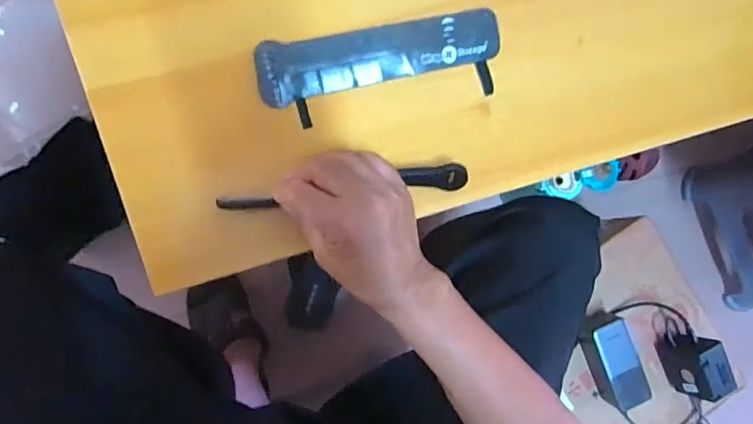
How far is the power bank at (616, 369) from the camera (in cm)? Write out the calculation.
Edges: (595, 315), (632, 409)
Real size ~ 14.5 cm
Size in pixels = sqrt((632 - 595)**2 + (409 - 315)**2) = 101 px
Focal length ~ 500 px
Depth = focal length * real size / size in pixels = 500 * 14.5 / 101 = 71.8 cm
